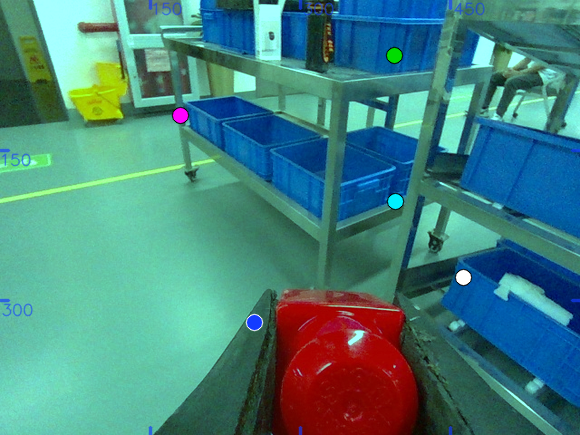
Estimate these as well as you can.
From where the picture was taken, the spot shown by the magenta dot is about 229.5 centimeters away.
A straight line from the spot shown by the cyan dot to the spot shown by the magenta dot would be 151.2 centimeters long.
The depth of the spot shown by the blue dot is 8.3 centimeters.
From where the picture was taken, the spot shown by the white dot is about 108.9 centimeters away.
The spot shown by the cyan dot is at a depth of 149.8 centimeters.
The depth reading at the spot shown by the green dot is 118.6 centimeters.
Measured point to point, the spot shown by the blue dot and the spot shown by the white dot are 113.8 centimeters apart.
